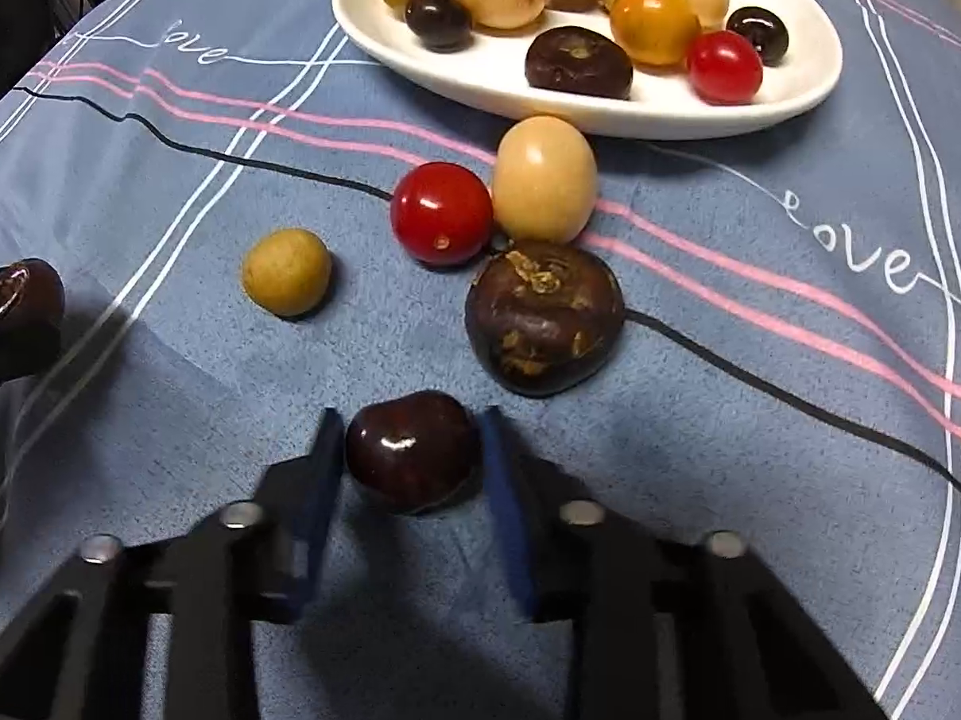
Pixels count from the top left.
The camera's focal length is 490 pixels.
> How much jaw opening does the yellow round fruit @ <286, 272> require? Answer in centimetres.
The estimated width of the yellow round fruit @ <286, 272> is 2.8 centimetres.
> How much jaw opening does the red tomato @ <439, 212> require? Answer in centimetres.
The estimated width of the red tomato @ <439, 212> is 3.1 centimetres.
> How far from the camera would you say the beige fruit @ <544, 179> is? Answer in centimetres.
The distance between the lens and the beige fruit @ <544, 179> is 12.8 centimetres.
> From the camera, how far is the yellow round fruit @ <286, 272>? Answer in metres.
The z-distance from the camera to the yellow round fruit @ <286, 272> is 0.142 metres.
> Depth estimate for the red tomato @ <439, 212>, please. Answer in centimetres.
Looking through the camera, the red tomato @ <439, 212> is about 13.7 centimetres away.
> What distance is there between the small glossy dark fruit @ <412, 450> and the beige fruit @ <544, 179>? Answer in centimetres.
The real-world distance between the small glossy dark fruit @ <412, 450> and the beige fruit @ <544, 179> is approximately 7.9 centimetres.
